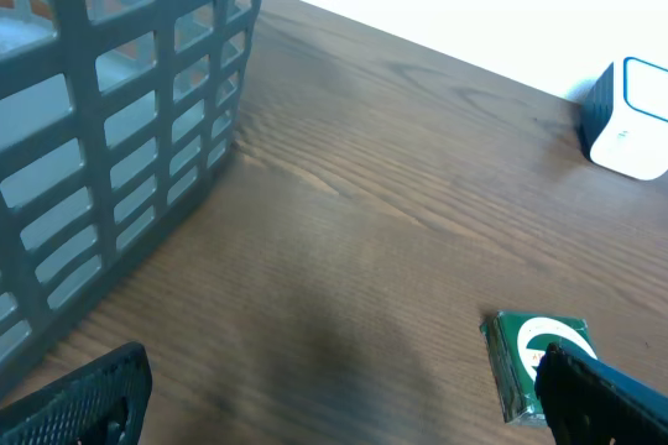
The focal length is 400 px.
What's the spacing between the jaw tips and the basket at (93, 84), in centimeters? 10.8 centimeters
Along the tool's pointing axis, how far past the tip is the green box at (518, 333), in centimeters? 12.1 centimeters
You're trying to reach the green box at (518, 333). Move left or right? Right
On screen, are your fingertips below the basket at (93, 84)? Yes
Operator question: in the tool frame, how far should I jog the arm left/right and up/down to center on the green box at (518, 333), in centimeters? Right by 10.9 centimeters, down by 9.7 centimeters
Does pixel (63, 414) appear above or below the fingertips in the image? Below
